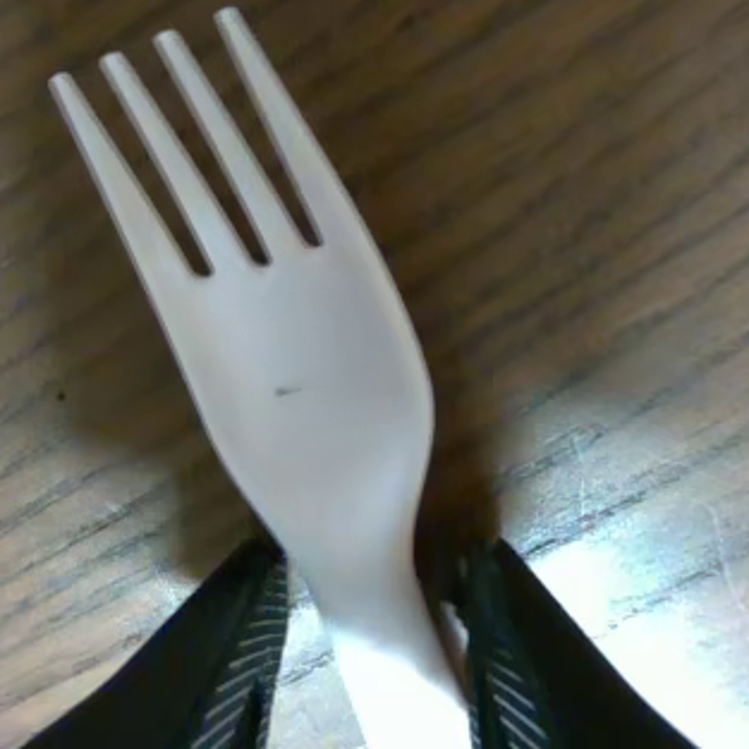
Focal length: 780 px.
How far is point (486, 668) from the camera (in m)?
0.09
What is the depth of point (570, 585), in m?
0.10
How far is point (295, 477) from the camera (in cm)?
8.9
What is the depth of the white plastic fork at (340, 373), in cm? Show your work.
Real span ≈ 2.6 cm
Edges: (208, 434), (415, 340)
Span in the image = √((415 - 208)² + (434 - 340)²) = 227 px
Distance from the camera = focal length × real span / span in the image = 780 × 2.6 / 227 = 8.9 cm
